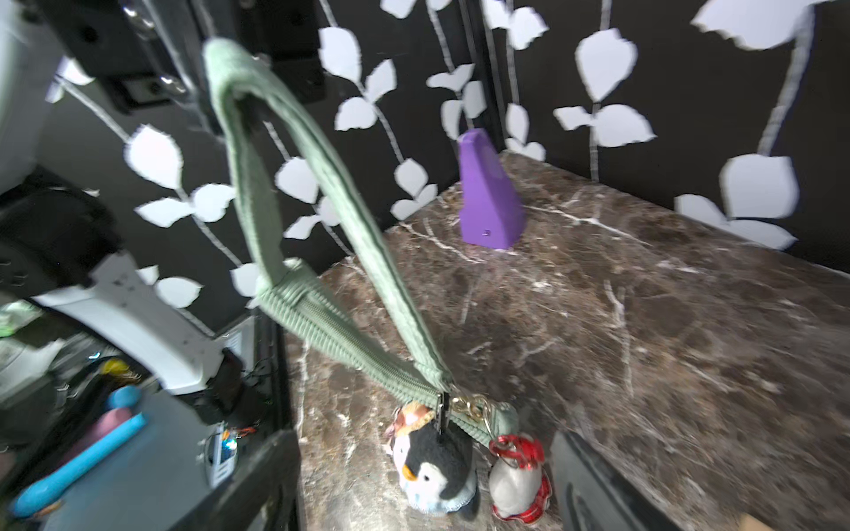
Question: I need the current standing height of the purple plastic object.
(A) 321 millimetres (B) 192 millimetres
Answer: B

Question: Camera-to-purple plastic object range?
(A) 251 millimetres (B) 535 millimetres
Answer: B

